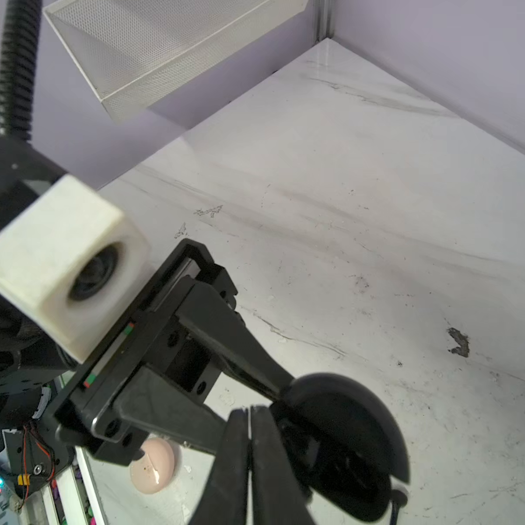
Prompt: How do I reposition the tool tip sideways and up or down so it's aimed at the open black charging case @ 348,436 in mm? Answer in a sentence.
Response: Getting the TCP in line with the open black charging case @ 348,436 takes 33 mm right and 5 mm down.

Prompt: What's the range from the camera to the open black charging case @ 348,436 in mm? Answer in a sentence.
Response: The depth at the open black charging case @ 348,436 is 97 mm.

